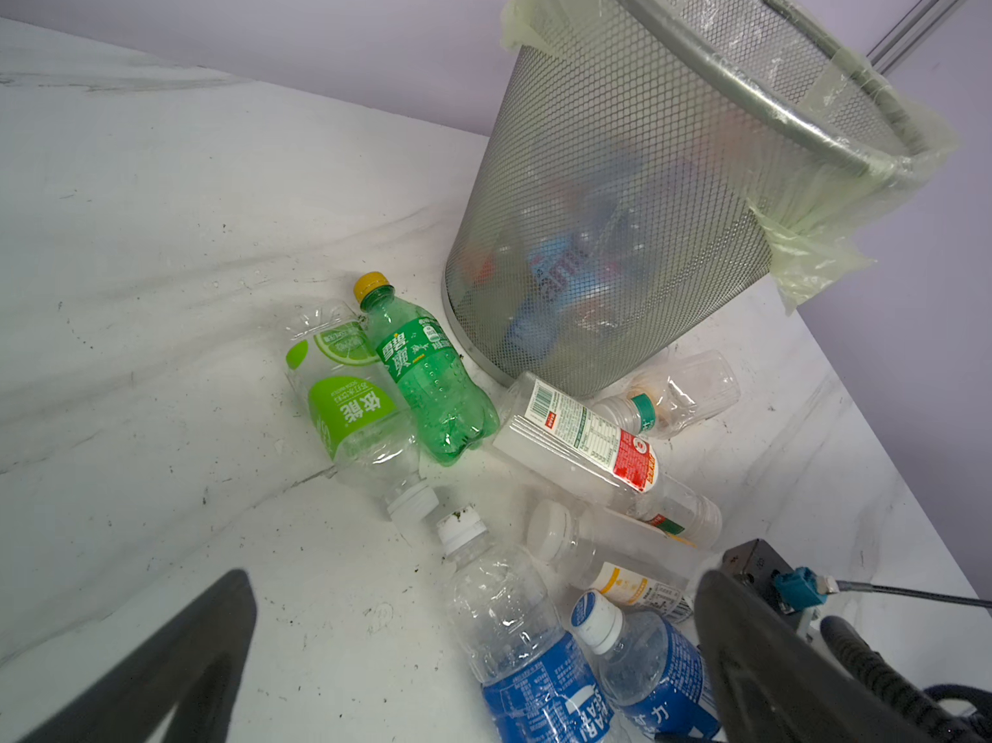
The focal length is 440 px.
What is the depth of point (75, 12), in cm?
44.6
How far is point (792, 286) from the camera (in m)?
0.266
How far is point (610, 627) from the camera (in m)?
0.294
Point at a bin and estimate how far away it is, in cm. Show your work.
Position in the image: (610, 235)
Endpoints: (489, 144), (856, 229)
Size in pixels = √((856 - 489)² + (229 - 144)²) = 377 px
Real size ≈ 22.5 cm
Depth = focal length × real size / size in pixels = 440 × 22.5 / 377 = 26.3 cm
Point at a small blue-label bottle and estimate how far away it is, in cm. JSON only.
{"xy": [649, 665], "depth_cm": 28.2}
